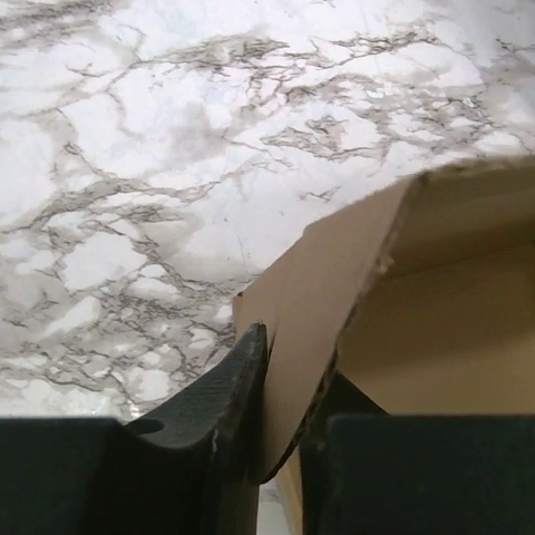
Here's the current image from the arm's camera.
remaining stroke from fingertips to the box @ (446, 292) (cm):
12.6
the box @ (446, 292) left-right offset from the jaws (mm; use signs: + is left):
-108
